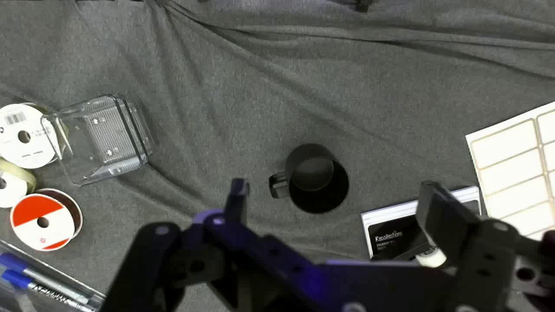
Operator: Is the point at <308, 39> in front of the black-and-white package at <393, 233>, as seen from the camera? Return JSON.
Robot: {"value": true}
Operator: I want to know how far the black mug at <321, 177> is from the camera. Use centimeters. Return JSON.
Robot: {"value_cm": 50.9}
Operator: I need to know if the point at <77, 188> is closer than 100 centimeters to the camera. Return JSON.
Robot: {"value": true}
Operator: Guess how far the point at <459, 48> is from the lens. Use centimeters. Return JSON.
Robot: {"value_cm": 47.9}
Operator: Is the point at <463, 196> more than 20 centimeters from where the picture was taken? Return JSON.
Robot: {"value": true}
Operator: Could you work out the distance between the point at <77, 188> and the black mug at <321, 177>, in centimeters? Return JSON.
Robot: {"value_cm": 40.1}
